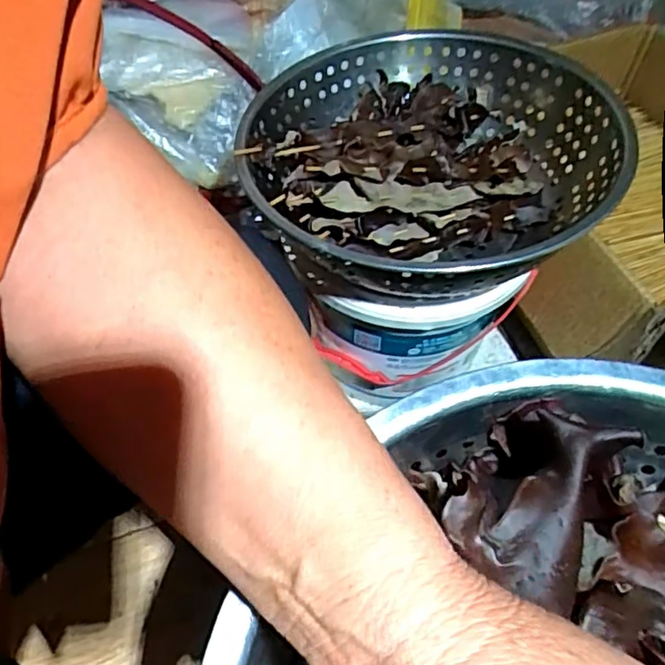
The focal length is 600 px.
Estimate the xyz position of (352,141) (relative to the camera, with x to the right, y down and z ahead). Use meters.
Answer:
(0.018, -0.171, 0.538)

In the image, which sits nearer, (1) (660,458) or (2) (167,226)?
(2) (167,226)

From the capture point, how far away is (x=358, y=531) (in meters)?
0.166

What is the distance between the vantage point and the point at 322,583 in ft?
0.549

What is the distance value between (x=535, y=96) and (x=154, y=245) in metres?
0.522

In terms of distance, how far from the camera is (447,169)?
1.766 feet

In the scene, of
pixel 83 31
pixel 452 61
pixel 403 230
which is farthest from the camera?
pixel 452 61

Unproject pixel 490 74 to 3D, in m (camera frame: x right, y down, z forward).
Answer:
(0.162, -0.265, 0.619)

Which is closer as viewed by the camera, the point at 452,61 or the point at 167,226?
the point at 167,226

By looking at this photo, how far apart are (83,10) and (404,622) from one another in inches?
7.65

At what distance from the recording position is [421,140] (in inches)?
21.69

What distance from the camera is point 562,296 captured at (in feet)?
2.085

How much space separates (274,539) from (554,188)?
1.644ft

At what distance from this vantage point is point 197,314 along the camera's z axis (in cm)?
18.8

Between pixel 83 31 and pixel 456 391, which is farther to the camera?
pixel 456 391

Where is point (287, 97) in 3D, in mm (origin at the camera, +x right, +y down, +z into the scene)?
(-44, -230, 591)

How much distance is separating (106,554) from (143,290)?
0.568 meters

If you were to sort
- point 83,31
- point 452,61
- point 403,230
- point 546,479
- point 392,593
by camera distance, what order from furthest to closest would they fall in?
point 452,61 → point 403,230 → point 546,479 → point 83,31 → point 392,593

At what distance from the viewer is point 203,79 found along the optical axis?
2.350 ft

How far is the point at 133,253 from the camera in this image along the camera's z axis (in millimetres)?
192

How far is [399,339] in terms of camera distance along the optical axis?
0.593 metres

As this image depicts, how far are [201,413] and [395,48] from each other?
1.774 ft

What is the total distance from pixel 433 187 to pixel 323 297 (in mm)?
139
